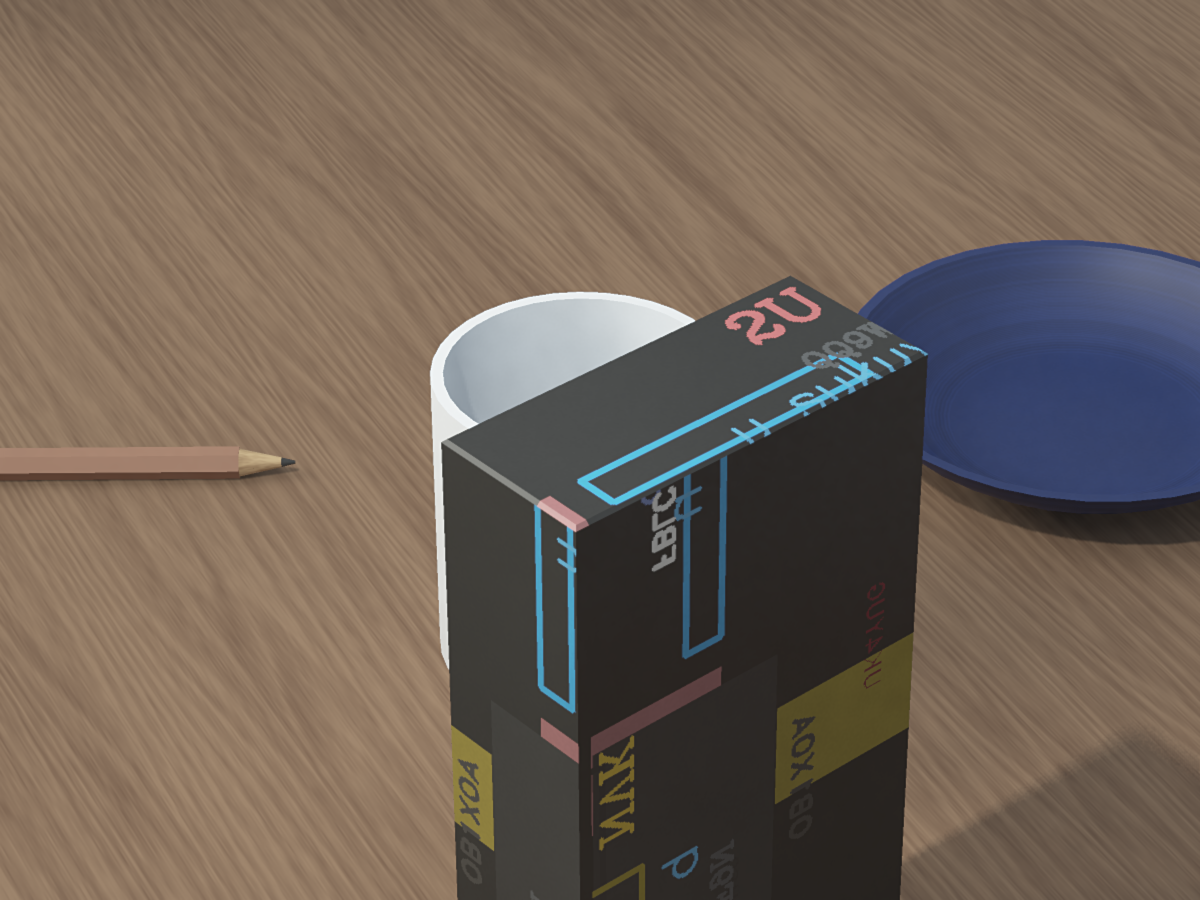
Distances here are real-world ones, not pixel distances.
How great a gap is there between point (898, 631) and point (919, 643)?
0.596 ft

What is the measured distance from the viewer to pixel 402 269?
1.101m

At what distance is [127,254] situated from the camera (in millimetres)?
1109

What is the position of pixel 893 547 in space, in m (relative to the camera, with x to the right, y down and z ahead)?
(0.059, 0.020, 0.754)

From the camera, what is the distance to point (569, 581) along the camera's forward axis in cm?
69.3

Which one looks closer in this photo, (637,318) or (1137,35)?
(637,318)

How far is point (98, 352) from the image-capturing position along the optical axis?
41.90 inches

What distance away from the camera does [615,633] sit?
70.6 centimetres

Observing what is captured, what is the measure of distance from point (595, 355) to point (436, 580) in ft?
0.251

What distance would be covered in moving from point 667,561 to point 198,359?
0.379 metres

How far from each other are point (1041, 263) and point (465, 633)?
0.378 metres

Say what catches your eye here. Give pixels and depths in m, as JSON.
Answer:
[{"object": "bowl", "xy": [1058, 372], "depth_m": 1.045}]

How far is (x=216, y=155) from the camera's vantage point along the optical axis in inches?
45.58

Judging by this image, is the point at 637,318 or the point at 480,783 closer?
the point at 480,783

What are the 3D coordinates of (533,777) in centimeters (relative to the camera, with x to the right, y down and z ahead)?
(-1.3, 6.4, 73.0)

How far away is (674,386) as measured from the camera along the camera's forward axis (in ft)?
2.374

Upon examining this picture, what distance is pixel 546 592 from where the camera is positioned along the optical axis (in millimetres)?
701

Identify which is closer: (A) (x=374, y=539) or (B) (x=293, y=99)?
(A) (x=374, y=539)
